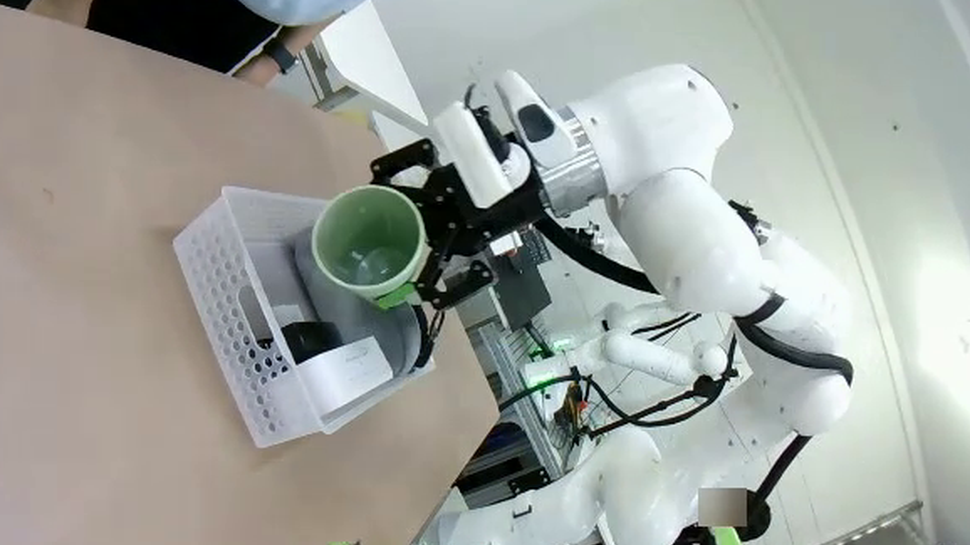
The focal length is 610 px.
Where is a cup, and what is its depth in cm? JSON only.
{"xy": [370, 237], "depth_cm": 52.3}
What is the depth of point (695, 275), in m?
0.47
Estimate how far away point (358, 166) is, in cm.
94.4
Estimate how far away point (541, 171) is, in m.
0.45
